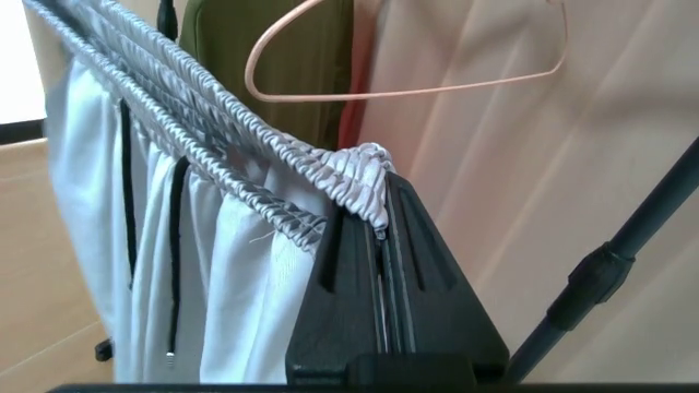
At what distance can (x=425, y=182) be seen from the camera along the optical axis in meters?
0.585

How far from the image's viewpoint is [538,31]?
1.370 ft

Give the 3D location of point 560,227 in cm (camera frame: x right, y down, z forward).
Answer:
(29.6, 4.0, 48.6)

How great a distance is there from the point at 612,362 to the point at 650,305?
12.6 cm

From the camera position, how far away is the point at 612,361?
534mm

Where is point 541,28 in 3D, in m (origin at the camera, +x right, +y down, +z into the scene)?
(0.231, -0.204, 0.415)

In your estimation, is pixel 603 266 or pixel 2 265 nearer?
pixel 603 266

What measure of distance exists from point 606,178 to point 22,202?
1.693 m

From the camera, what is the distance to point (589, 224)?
1.526ft

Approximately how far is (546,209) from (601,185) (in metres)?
0.073

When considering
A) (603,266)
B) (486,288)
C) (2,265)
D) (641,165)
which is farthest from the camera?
(2,265)

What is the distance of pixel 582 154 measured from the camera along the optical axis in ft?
1.423

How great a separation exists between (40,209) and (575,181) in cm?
158.9

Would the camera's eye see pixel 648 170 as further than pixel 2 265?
No

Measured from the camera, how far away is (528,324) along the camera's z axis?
58.1cm

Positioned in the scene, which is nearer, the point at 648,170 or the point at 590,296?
the point at 590,296

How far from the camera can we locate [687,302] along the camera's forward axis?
17.66 inches

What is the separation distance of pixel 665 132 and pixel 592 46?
12.4 centimetres

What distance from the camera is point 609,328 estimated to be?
0.514m

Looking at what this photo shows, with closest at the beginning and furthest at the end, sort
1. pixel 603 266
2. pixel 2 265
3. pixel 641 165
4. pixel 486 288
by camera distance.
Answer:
1. pixel 603 266
2. pixel 641 165
3. pixel 486 288
4. pixel 2 265

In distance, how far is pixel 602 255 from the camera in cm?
27.9

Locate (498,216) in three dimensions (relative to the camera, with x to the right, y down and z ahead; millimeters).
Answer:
(229, 27, 534)

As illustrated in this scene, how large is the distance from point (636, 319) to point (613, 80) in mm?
339
